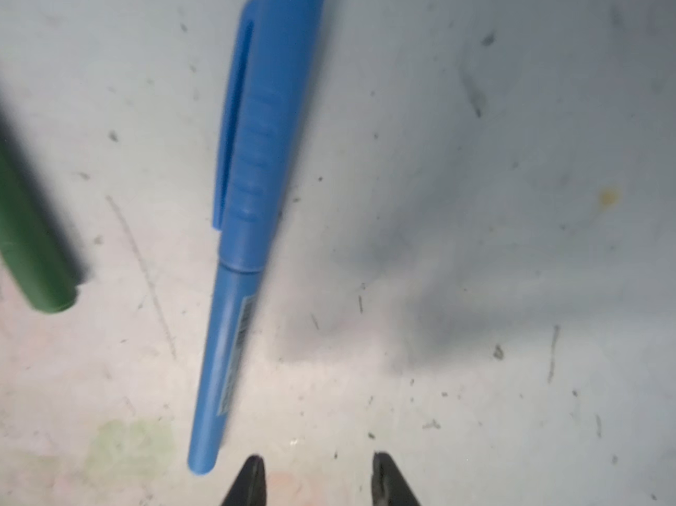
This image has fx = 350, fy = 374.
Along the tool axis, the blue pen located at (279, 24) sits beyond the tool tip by 2.0 centimetres.
